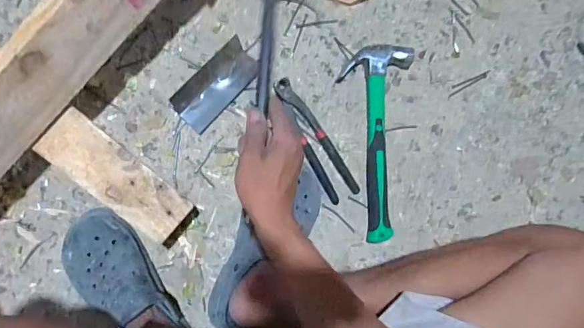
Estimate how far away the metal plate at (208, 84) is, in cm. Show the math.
Edge pixels: (181, 120), (248, 54)
Real size parallel to the image plane ≈ 15.0 cm
Size in the image = √((248 − 181)² + (120 − 54)²) = 94 px
Focal length ≈ 420 px
Depth = focal length × real size ÷ size in the image = 420 × 15.0 ÷ 94 = 67.0 cm
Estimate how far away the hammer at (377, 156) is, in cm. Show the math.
Edge pixels: (390, 44), (368, 242)
Real size parallel to the image plane ≈ 33.5 cm
Size in the image = √((390 − 368)² + (242 − 44)²) = 199 px
Depth = focal length × real size ÷ size in the image = 420 × 33.5 ÷ 199 = 70.7 cm
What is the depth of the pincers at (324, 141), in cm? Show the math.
Edge pixels: (278, 81), (358, 194)
Real size parallel to the image plane ≈ 22.8 cm
Size in the image = √((358 − 278)² + (194 − 81)²) = 138 px
Depth = focal length × real size ÷ size in the image = 420 × 22.8 ÷ 138 = 69.4 cm
